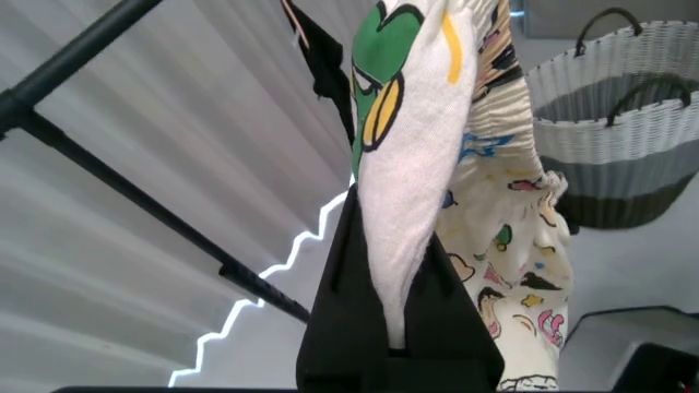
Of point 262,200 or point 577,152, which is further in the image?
point 262,200

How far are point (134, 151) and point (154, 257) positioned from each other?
0.391 meters

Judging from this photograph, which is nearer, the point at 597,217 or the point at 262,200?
the point at 597,217

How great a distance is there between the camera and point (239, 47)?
1090 millimetres

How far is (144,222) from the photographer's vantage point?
114.6cm

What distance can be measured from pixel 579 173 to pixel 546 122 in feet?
0.608

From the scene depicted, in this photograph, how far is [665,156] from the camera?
820 mm

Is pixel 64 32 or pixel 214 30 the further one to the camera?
pixel 214 30

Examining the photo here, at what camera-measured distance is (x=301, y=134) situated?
1.395 meters

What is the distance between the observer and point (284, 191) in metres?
1.447

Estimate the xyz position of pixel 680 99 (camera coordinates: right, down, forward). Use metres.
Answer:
(0.688, -0.204, 0.714)

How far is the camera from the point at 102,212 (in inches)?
41.33

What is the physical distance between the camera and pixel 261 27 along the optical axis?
1.102 metres

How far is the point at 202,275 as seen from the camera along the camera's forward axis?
53.88 inches

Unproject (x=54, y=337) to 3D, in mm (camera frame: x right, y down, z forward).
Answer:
(-926, 441, 1110)

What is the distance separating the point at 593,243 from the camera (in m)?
1.062

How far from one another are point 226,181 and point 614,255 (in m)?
1.260

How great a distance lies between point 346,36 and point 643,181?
1.028m

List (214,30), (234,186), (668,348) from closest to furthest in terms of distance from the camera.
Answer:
(668,348), (214,30), (234,186)

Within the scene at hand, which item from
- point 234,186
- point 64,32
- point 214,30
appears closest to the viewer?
point 64,32

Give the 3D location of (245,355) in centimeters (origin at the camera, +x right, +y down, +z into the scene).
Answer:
(-39.5, 61.5, 138.4)

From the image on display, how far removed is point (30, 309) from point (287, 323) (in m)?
0.807

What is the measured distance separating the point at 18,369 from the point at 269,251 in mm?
866
